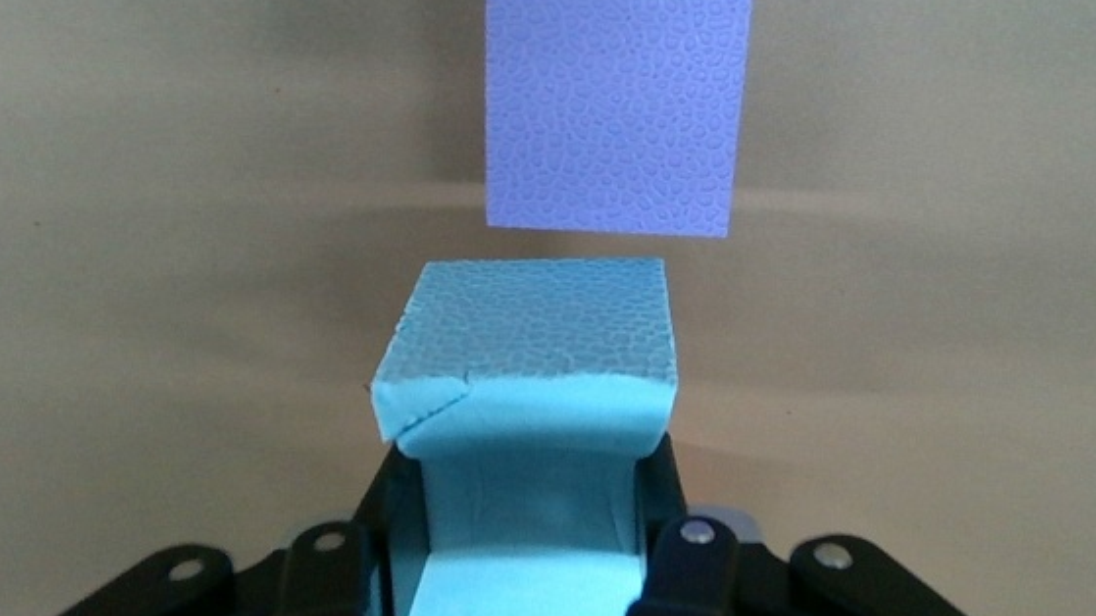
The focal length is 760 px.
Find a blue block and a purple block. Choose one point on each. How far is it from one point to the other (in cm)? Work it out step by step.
Blue block: at (528, 377), depth ~ 13.9 cm
Purple block: at (614, 69), depth ~ 17.4 cm
Difference across the image ~ 6.5 cm
Depth difference = 17.4 - 13.9 = 3.5 cm
Distance = sqrt(difference across the image**2 + depth difference**2) = sqrt(6.5**2 + 3.5**2) = 7.4 cm
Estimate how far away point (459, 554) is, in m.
0.147
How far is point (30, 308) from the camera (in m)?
0.274
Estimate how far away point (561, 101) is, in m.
0.177
